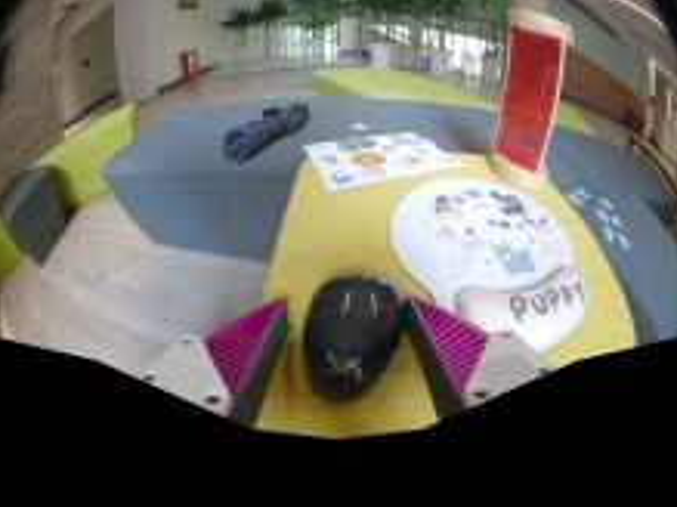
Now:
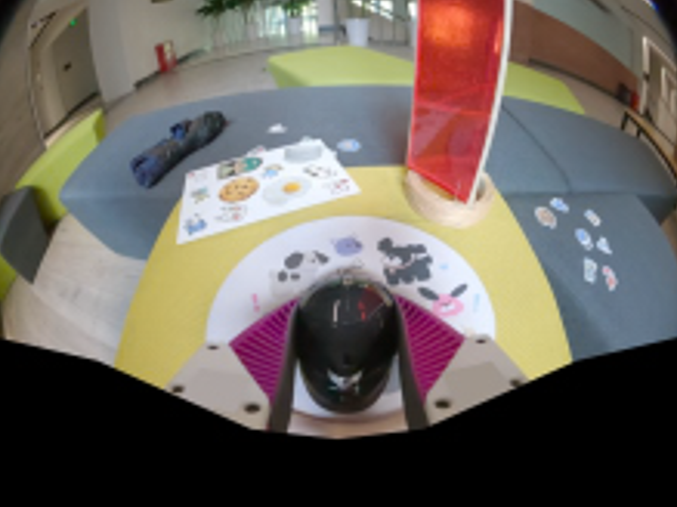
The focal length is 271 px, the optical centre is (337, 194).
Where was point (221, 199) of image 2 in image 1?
[355, 163]
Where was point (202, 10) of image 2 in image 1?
[226, 23]
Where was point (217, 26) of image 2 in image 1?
[240, 40]
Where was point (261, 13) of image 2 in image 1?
[282, 32]
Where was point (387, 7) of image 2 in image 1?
[407, 34]
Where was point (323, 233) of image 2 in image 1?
[452, 186]
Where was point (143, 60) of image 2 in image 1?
[167, 66]
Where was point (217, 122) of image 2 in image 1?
[304, 114]
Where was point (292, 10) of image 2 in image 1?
[314, 31]
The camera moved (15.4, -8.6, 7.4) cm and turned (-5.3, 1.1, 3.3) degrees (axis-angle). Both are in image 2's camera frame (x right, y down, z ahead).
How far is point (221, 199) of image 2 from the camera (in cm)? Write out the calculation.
In image 1: (355, 163)
Lens distortion: too large to triangulate
Depth by eye ≈ 30.4 cm
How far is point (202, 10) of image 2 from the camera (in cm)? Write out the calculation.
In image 1: (226, 23)
Lens distortion: too large to triangulate
Depth by eye ≈ 441.0 cm
